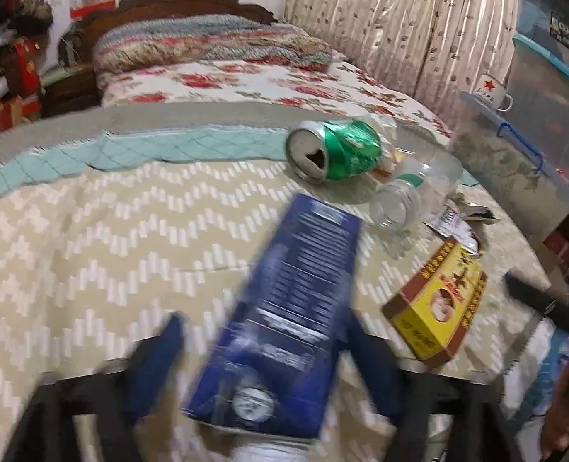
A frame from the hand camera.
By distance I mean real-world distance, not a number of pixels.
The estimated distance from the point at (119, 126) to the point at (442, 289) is 39 centimetres.
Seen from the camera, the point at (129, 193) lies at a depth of 18 centimetres.
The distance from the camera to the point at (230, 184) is 21 centimetres.
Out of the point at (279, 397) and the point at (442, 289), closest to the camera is the point at (279, 397).
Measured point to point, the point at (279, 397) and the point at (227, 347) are 3 centimetres apart.
